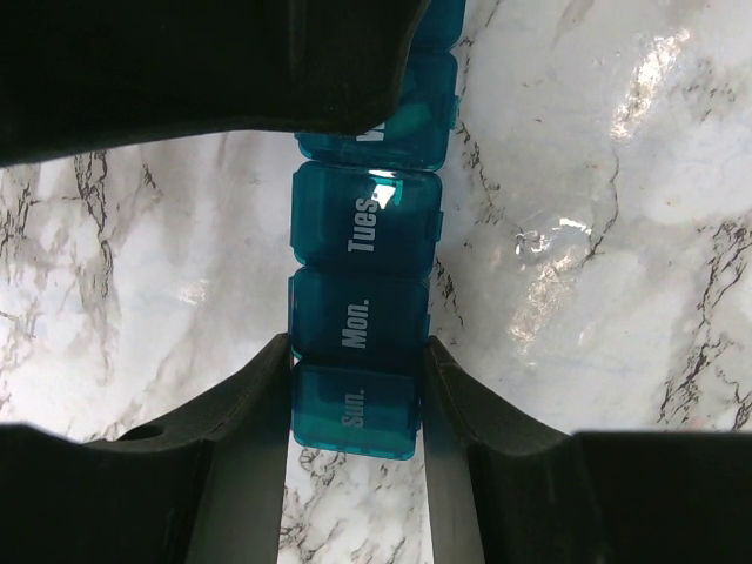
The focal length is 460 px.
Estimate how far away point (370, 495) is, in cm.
17.4
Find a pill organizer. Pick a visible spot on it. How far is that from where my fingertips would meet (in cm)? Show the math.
Where the fingertips would meet: at (359, 345), depth ≈ 14.9 cm
Pill organizer: at (369, 222), depth ≈ 12.3 cm
Ahead = object depth - fingertip depth = 12.3 - 14.9 = -2.6 cm
Right of the fingertips ≈ 0.4 cm
Down from the fingertips ≈ -3.6 cm
Distance = sqrt(ahead^2 + right^2 + down^2) = sqrt((-2.6)^2 + 0.4^2 + (-3.6)^2) = 4.5 cm
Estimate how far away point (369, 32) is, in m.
0.080
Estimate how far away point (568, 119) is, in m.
0.130
